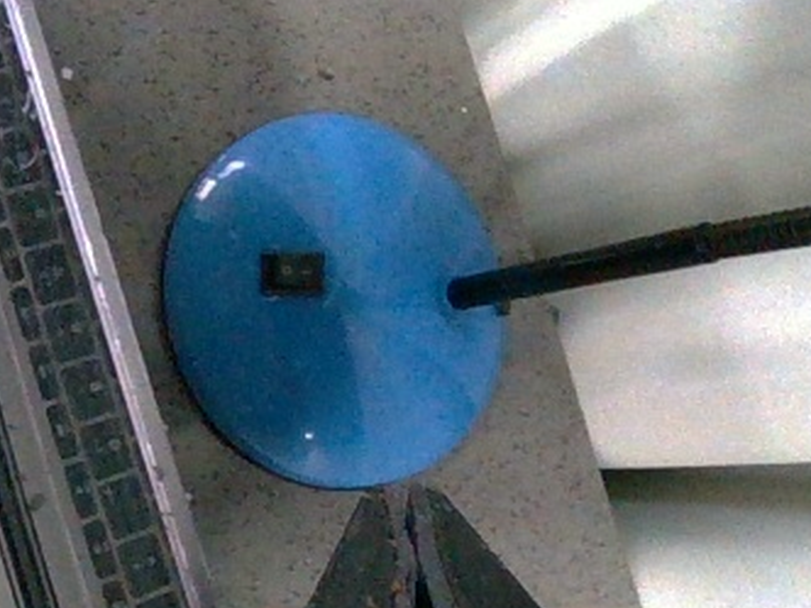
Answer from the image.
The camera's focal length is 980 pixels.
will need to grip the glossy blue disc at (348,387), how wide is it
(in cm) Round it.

Probably around 10 cm.

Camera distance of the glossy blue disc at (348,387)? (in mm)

341 mm from the camera.

